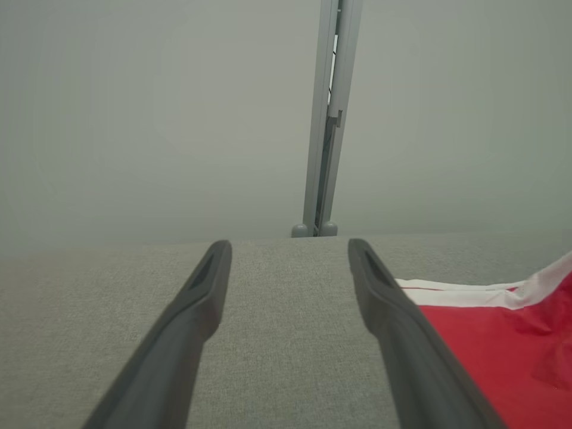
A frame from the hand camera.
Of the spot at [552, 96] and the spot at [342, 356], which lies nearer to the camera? the spot at [342, 356]
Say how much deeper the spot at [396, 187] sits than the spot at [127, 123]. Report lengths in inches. 5.1 in
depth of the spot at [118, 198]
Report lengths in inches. 25.3 in
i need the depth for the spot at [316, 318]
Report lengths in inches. 10.4 in
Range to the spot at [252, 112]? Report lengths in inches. 23.3 in
